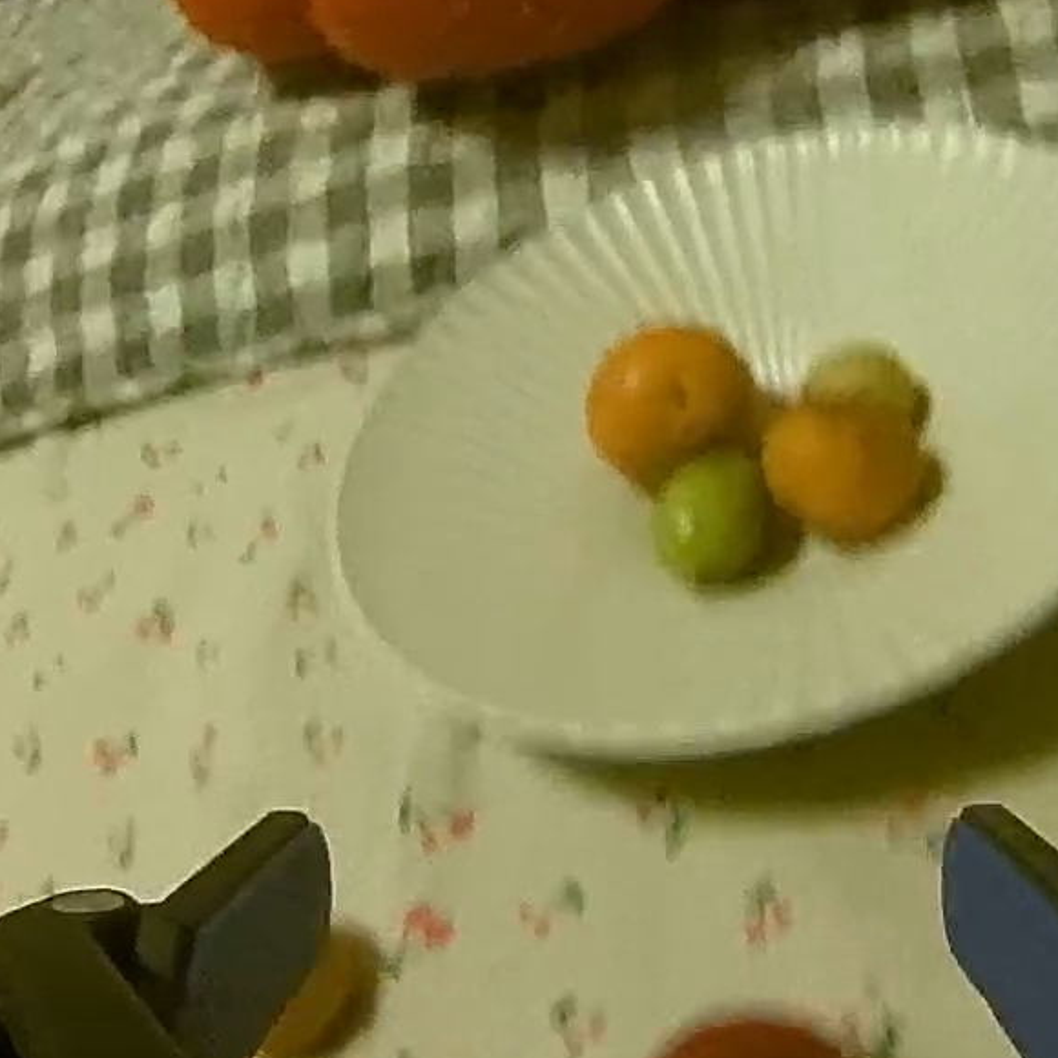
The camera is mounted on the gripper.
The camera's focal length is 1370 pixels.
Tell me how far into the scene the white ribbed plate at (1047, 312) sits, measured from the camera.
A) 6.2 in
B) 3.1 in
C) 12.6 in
C)
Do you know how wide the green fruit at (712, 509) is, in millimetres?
27 mm
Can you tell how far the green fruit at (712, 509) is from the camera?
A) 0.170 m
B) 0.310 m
B)
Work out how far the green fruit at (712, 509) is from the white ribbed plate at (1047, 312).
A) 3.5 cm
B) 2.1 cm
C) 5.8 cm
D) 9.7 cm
D)
